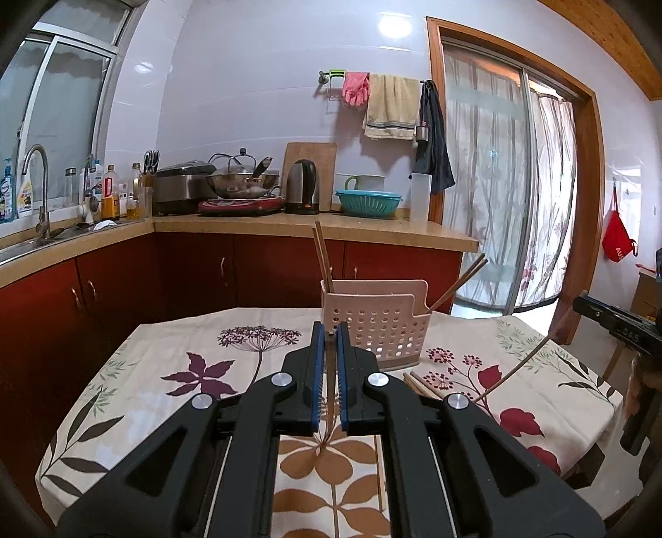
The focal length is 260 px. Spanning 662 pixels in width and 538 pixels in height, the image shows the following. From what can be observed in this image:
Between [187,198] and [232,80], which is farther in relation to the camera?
[232,80]

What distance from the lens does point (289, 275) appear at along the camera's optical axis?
2.588 ft

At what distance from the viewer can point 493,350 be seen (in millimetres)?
451

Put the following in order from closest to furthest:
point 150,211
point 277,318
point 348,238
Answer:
1. point 277,318
2. point 348,238
3. point 150,211

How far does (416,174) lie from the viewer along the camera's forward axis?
0.970 meters

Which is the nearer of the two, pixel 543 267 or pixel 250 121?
pixel 250 121

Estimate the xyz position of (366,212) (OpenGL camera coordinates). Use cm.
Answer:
(14.5, 22.5, -102.1)

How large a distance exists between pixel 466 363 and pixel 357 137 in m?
1.127

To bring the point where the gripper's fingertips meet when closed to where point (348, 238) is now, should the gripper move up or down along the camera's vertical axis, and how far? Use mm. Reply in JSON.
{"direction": "up", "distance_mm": 117}

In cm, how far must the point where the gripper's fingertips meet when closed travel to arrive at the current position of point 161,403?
32.8

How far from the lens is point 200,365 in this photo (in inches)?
14.77

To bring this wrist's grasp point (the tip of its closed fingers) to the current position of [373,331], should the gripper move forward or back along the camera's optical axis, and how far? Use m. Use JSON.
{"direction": "forward", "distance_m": 0.250}

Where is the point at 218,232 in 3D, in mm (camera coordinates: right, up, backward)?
(-362, 110, -760)

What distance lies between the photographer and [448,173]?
3.608 ft

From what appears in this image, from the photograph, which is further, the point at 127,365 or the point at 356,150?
the point at 356,150

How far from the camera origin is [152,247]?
79.3cm

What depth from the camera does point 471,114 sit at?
1238mm

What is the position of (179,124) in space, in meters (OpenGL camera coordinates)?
(-0.945, 0.890, -1.207)

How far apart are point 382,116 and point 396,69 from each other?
0.347 metres

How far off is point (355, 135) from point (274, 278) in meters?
0.839

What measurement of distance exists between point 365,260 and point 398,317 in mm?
386

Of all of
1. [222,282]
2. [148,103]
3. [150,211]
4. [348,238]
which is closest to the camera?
[348,238]

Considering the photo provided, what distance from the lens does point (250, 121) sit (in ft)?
3.871

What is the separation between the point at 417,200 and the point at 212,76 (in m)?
1.401

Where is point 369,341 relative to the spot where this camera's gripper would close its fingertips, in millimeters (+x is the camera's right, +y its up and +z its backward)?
(61, -81, -255)

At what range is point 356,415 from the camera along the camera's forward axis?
6.3cm

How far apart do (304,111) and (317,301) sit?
3.224ft
